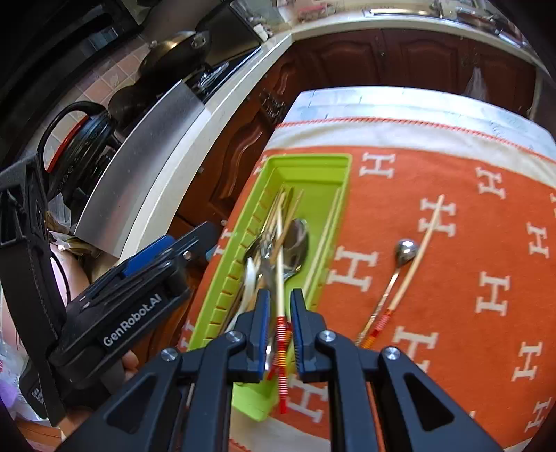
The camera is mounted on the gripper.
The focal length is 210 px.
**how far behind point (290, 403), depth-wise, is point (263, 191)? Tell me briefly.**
Roughly 9.9 centimetres.

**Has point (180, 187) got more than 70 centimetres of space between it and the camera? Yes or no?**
no

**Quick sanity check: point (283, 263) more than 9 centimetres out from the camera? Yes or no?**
yes

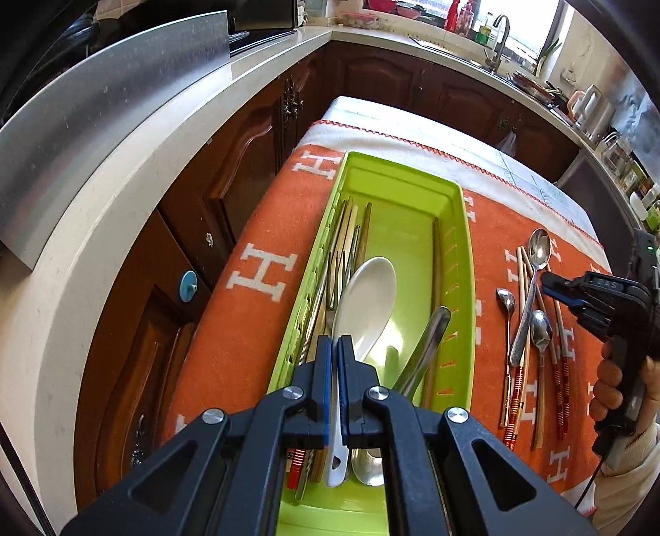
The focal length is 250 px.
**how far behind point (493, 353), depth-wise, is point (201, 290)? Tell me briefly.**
Roughly 9.6 centimetres.

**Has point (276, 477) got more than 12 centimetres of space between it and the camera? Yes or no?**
no

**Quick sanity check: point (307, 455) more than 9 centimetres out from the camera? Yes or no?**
yes

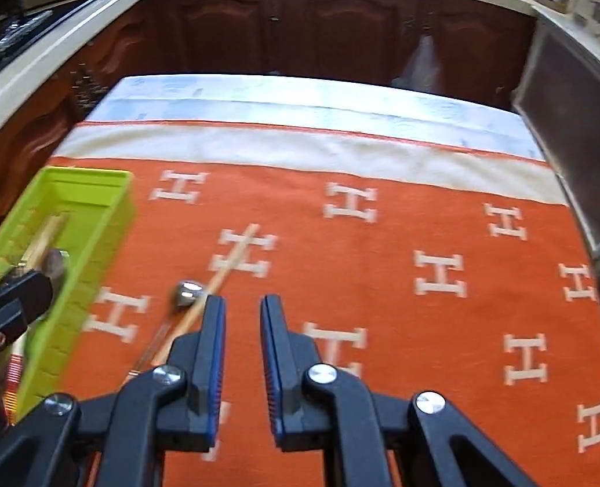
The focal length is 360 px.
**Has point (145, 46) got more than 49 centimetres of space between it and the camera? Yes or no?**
yes

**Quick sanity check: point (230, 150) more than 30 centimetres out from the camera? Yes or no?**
yes

